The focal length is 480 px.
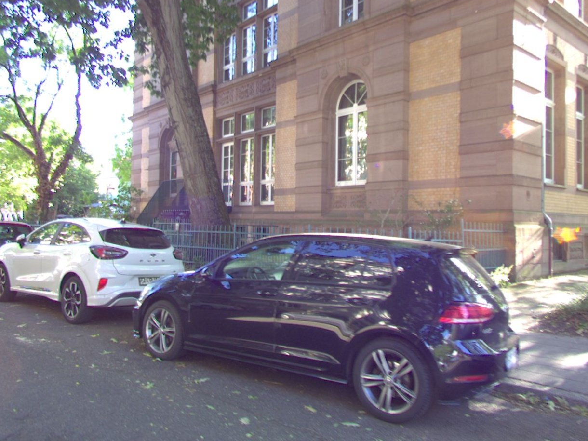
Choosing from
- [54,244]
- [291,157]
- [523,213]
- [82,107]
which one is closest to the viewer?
[54,244]

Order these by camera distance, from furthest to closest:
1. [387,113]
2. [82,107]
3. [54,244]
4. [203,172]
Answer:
1. [82,107]
2. [387,113]
3. [203,172]
4. [54,244]

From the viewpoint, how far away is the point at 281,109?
16099 mm

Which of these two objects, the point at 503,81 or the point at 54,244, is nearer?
the point at 54,244

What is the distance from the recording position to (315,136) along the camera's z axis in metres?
14.5

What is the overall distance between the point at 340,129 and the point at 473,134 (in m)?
4.47

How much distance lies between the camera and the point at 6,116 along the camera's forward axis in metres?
21.3

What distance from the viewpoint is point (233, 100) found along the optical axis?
18412mm

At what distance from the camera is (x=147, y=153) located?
77.8 ft

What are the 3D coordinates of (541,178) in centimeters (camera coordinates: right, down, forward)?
(567, -95, 1130)

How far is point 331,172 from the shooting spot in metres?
14.5

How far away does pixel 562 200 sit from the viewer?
41.0 ft

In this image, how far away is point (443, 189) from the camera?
11.7m

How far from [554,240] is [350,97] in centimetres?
646

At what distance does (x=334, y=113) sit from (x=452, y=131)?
13.3ft

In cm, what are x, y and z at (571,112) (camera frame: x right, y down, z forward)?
(734, -280, 1304)

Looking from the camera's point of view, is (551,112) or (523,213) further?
(551,112)

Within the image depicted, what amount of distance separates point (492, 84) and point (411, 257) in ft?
27.1

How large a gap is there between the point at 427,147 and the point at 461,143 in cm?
93

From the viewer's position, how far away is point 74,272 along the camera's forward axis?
6925 millimetres

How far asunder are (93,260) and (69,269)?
71 cm

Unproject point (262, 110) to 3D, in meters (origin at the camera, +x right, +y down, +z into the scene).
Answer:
(-1.16, -3.91, 17.44)

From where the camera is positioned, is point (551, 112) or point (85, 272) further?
point (551, 112)
